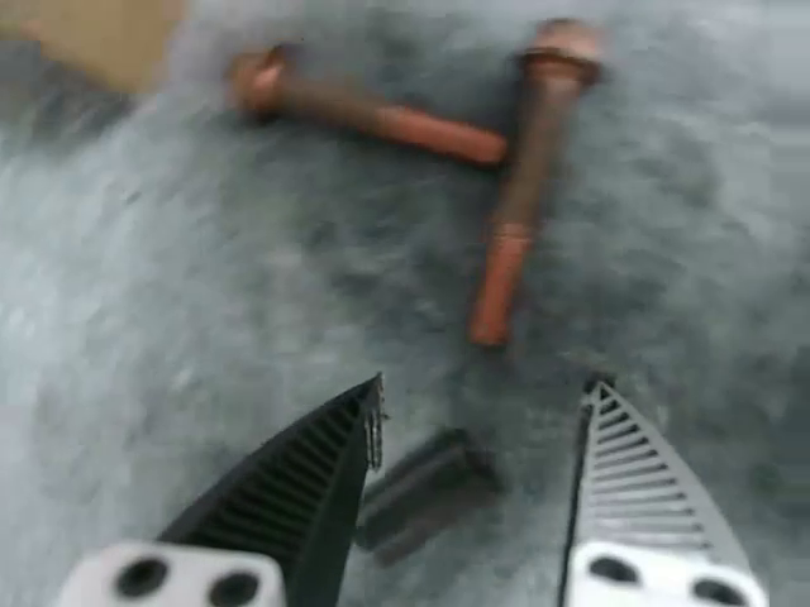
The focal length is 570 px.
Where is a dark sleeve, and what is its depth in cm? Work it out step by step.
Pixel: (425, 495)
Edge pixels: (399, 461), (443, 529)
Size in the image = √((443 - 399)² + (529 - 461)²) = 81 px
Physical size ≈ 1.9 cm
Depth = focal length × physical size / size in the image = 570 × 1.9 / 81 = 13.4 cm
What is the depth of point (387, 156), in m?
0.151
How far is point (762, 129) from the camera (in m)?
0.125
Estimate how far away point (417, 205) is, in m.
0.148
